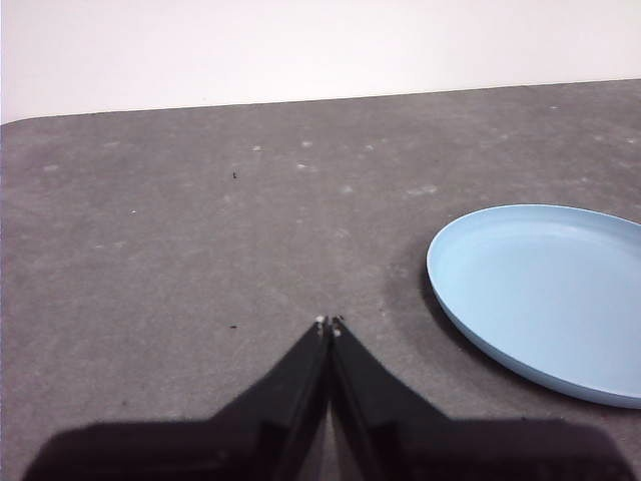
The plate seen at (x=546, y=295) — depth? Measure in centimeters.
About 32.0 cm.

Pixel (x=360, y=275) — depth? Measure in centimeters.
About 34.7 cm.

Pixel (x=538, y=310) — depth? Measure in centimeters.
About 30.8 cm.

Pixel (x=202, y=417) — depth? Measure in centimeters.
About 24.2 cm.

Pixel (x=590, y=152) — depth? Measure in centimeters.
About 55.2 cm.

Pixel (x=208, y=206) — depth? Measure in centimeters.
About 44.1 cm.

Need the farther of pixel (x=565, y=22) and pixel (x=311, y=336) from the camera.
Pixel (x=565, y=22).

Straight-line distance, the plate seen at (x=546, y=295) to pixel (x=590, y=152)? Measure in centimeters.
About 31.8 cm.

